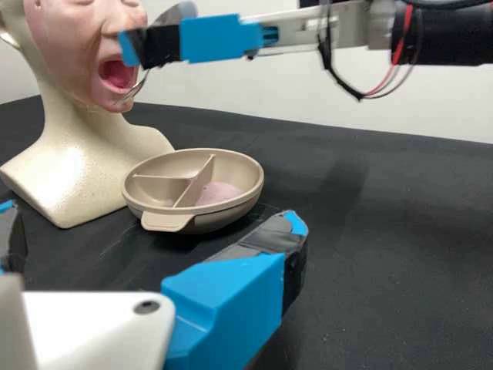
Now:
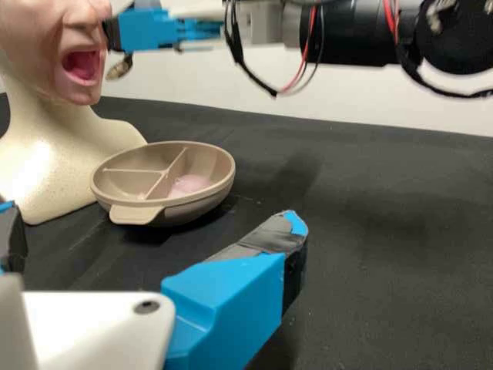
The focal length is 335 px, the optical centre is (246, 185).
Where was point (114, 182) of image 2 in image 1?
[144, 188]
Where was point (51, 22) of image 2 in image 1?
[91, 32]
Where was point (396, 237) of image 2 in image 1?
[432, 253]
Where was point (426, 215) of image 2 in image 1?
[463, 230]
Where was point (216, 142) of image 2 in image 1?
[242, 149]
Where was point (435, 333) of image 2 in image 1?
[478, 356]
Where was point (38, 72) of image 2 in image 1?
[75, 79]
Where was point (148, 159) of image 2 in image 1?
[176, 166]
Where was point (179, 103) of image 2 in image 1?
[204, 110]
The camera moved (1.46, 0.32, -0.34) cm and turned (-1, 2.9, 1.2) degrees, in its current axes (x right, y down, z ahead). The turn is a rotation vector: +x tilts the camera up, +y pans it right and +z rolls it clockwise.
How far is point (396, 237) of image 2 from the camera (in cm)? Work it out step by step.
Match in image 1: (432, 253)
Lens distortion: small
Corrected for the turn = (432, 253) rotated by (1, -2.9, -1.2) degrees = (411, 242)
Parallax in x = 411 − 396 = 15 px
Pixels from centre = 411 − 246 = 165 px
Depth = (focal length × move right − pixels from centre × move ahead) / parallax = (335 × 1.46 − 165 × (-0.34)) / 15 = (489.1 − (-56.1)) / 15 = 545.2 / 15 = 36.3 cm
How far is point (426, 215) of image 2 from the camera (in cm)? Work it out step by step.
Match in image 1: (463, 230)
Lens distortion: small
Corrected for the turn = (463, 230) rotated by (1, -2.9, -1.2) degrees = (440, 219)
Parallax in x = 440 − 426 = 14 px
Pixels from centre = 440 − 246 = 194 px
Depth = (focal length × move right − pixels from centre × move ahead) / parallax = (335 × 1.46 − 194 × (-0.34)) / 14 = (489.1 − (-65.96)) / 14 = 555.06 / 14 = 39.6 cm
